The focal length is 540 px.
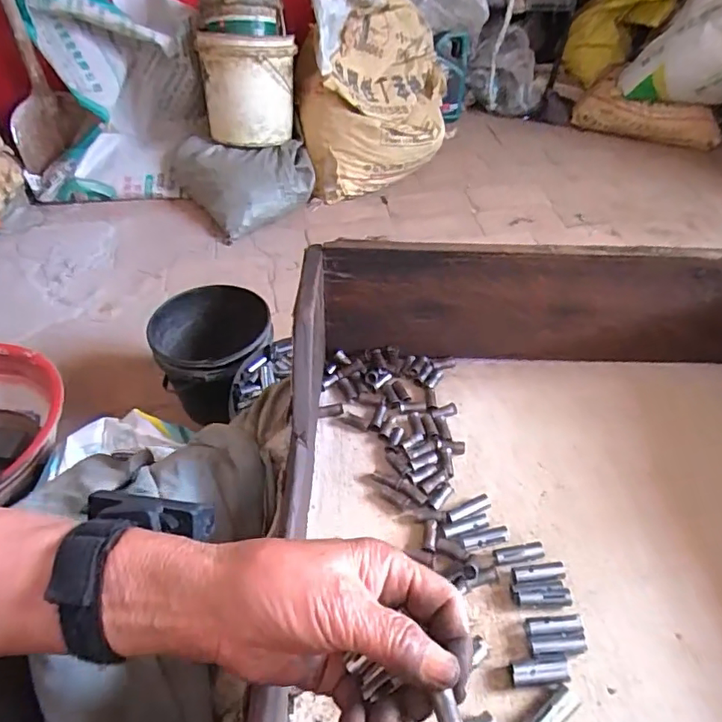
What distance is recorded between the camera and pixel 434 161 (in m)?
1.765

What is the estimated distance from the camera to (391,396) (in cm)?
51.7

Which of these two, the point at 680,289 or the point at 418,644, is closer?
the point at 418,644

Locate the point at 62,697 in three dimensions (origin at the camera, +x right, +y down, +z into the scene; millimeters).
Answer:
(-182, 205, 329)

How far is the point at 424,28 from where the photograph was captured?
174.3 centimetres

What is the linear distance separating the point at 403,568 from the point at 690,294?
0.399m

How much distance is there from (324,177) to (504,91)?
1094 millimetres

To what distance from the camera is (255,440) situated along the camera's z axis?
0.498 meters

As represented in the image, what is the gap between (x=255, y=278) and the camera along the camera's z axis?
1296 mm

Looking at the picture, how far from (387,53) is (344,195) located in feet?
1.582

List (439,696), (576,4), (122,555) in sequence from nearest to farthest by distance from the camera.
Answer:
(439,696), (122,555), (576,4)

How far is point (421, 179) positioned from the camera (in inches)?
64.62

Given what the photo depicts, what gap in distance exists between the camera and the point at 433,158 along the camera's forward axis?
1.766 meters

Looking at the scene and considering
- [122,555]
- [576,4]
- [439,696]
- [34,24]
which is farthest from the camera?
[576,4]

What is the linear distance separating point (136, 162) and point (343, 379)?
4.251 ft

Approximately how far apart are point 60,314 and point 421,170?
43.95 inches

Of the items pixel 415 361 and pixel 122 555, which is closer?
pixel 122 555

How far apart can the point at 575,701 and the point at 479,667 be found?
0.059 m

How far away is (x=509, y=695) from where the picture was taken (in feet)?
1.121

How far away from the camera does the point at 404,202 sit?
163.4cm

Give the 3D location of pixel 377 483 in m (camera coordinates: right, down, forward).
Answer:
(0.014, 0.102, 0.452)

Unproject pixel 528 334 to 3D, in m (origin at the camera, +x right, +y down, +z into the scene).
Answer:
(0.166, -0.027, 0.532)

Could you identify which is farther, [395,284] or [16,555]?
[395,284]
